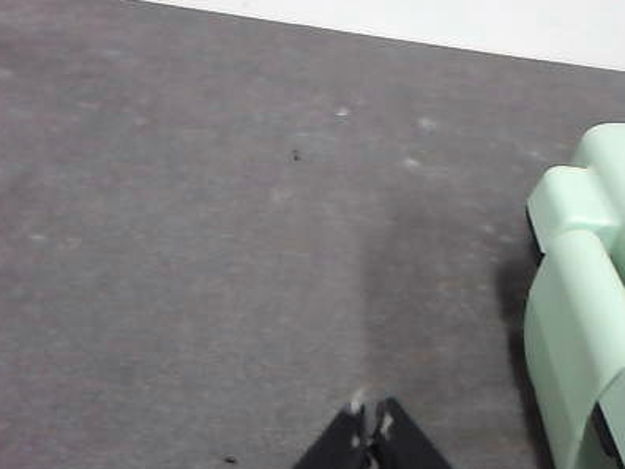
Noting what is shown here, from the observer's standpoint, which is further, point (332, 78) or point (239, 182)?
point (332, 78)

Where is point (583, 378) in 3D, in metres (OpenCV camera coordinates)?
(0.087, 0.046, 0.224)

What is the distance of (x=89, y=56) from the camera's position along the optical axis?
1.810 feet

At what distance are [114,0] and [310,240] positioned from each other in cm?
40.6

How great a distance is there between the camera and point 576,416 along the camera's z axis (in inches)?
8.96

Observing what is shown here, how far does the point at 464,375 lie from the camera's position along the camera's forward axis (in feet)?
0.986

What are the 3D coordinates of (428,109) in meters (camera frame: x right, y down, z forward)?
(0.089, -0.096, 0.546)

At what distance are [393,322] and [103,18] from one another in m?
0.431

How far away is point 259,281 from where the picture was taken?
0.341 meters

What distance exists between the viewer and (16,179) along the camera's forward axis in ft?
1.288

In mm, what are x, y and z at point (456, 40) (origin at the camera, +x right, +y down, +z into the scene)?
(138, -186, 683)

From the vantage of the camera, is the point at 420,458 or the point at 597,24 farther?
the point at 597,24

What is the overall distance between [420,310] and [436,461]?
0.243 m

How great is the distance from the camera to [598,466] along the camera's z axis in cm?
22.9

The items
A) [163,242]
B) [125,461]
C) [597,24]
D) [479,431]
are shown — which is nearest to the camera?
[125,461]

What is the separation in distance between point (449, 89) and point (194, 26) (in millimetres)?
230

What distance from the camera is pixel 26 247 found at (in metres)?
0.344

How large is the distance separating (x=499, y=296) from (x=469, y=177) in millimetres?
127

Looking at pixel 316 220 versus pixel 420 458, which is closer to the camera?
pixel 420 458

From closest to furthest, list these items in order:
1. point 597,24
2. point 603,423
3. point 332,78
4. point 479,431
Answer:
1. point 603,423
2. point 479,431
3. point 332,78
4. point 597,24

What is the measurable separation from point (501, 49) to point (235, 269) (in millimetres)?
448

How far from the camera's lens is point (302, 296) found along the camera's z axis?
0.335m

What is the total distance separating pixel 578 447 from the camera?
230mm
